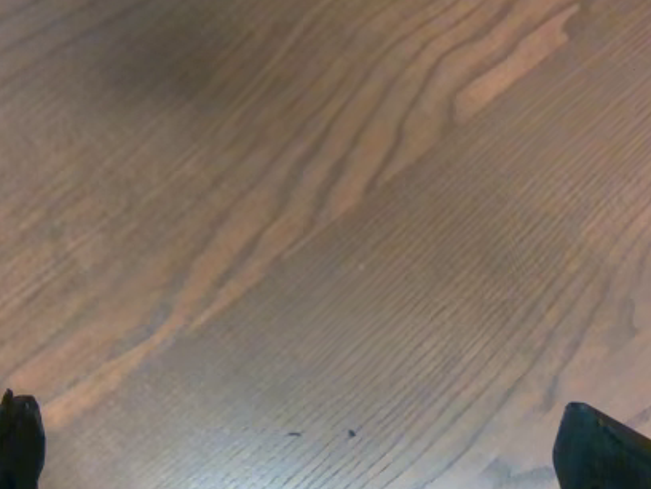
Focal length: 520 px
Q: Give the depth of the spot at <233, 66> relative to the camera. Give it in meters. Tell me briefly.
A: The spot at <233, 66> lies at roughly 0.338 m from the camera.
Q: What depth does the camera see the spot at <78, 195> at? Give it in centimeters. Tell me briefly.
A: The camera is separated from the spot at <78, 195> by 31.8 cm.
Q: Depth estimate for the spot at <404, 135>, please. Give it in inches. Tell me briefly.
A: Seen from the camera, the spot at <404, 135> lies at a depth of 13.5 in.
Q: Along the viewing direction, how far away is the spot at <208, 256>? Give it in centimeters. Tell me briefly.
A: Seen from the camera, the spot at <208, 256> lies at a depth of 32.3 cm.
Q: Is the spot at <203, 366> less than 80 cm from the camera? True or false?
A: True
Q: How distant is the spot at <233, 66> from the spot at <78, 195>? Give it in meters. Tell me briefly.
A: The spot at <78, 195> and the spot at <233, 66> sit about 0.130 m from each other.
